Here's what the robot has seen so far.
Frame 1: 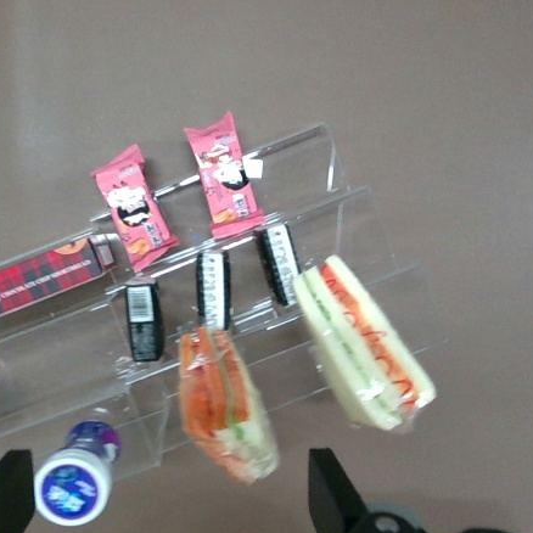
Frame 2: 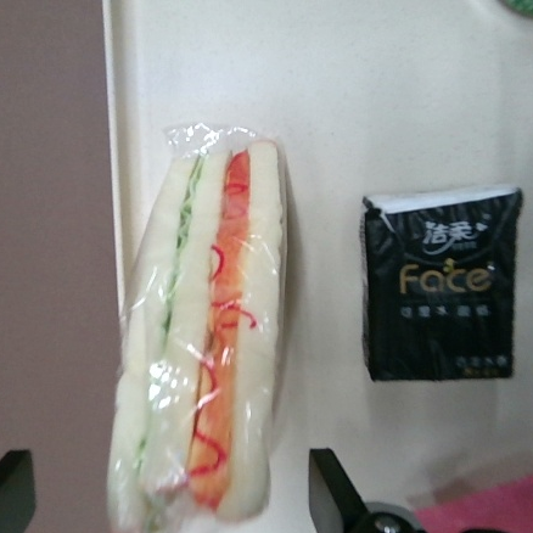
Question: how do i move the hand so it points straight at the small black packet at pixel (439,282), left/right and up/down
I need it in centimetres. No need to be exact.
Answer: right: 9, up: 5

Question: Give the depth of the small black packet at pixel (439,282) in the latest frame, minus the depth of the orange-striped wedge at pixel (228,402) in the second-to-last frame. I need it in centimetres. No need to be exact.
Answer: -17

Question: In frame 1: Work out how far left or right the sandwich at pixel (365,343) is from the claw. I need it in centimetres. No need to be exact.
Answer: right: 13

